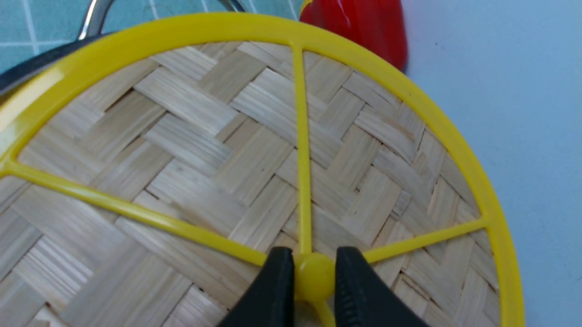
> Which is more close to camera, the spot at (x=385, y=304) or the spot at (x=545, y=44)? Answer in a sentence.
The spot at (x=385, y=304) is closer.
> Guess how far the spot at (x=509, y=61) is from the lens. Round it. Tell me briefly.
26 centimetres or so.
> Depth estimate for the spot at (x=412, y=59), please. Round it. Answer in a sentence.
That's 33 centimetres.
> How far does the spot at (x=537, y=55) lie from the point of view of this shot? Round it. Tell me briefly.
Close to 25 centimetres.
